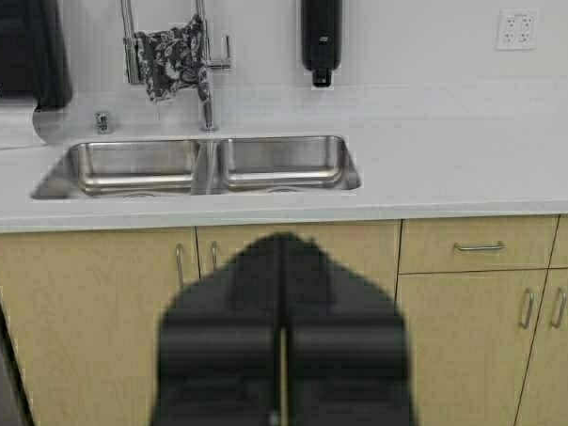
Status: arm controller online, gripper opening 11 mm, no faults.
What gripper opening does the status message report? 11 mm
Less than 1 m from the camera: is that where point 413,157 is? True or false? false
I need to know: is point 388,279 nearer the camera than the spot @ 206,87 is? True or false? true
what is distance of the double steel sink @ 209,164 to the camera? ~1.52 m
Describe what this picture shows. A light countertop with a stainless steel double sink, a patterned cloth draped at the faucet, black wall-mounted dispensers and light wood cabinets below, with a dark gripper in the foreground.
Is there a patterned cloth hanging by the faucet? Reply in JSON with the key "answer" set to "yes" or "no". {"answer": "yes"}
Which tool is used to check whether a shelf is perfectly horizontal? A spirit level
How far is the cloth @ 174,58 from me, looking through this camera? ~1.54 m
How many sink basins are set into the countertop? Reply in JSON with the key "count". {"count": 2}
